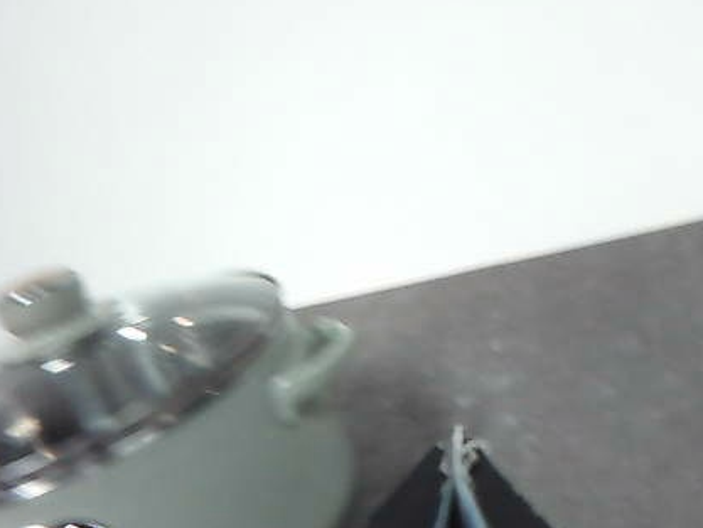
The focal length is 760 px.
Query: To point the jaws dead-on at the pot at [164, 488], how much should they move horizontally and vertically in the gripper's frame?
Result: It's 136 millimeters to the left and 129 millimeters down in the gripper's frame.
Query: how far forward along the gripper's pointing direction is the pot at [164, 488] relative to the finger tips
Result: About 183 millimeters.
